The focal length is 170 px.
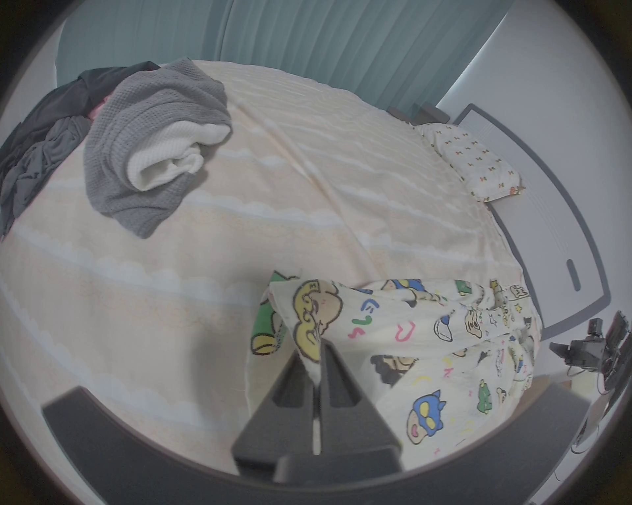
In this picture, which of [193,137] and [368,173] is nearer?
[193,137]

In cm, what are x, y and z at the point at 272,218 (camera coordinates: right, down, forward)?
(-3.5, -2.8, 13.9)

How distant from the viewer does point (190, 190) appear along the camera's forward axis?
4.96 inches

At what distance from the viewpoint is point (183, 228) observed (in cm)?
11.1

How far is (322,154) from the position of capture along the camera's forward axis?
0.730ft

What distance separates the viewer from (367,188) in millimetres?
214

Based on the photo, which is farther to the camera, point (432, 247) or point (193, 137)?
point (432, 247)

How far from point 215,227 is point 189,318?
0.068 meters

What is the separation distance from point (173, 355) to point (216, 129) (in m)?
0.213

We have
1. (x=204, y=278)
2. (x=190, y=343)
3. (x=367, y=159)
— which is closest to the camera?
(x=190, y=343)

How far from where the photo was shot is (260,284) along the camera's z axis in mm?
112

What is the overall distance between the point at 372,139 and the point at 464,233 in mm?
300

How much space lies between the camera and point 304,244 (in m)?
0.136

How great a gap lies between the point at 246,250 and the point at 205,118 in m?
0.153

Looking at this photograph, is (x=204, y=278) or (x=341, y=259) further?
(x=341, y=259)

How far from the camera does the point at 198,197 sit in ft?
0.416

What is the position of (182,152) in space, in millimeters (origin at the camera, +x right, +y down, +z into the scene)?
(-105, -80, 102)

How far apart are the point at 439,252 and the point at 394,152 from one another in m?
0.292

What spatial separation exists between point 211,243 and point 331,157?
0.198 meters

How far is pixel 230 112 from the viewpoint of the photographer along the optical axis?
0.691 ft

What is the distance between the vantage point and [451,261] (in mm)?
212

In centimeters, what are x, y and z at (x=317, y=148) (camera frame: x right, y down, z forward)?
(0.3, -15.4, 22.9)

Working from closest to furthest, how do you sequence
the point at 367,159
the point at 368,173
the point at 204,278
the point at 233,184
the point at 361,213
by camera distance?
the point at 204,278, the point at 233,184, the point at 361,213, the point at 368,173, the point at 367,159
